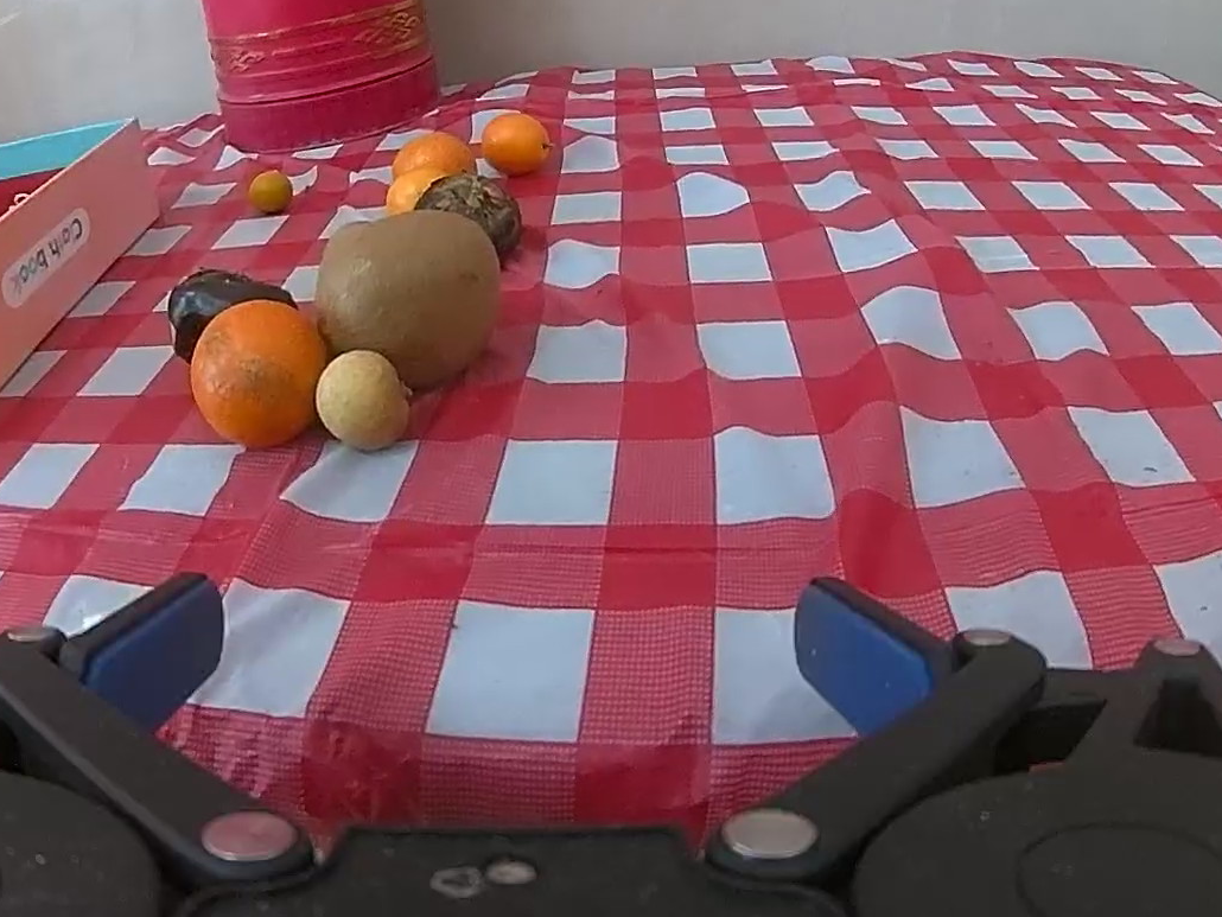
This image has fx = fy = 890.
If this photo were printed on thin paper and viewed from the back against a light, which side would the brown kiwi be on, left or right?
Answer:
Right
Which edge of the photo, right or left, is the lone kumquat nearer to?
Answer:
Left
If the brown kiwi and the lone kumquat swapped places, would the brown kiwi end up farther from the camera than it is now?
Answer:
Yes
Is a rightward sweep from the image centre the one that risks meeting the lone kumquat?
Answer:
No
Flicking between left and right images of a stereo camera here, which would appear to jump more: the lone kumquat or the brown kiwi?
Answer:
The brown kiwi
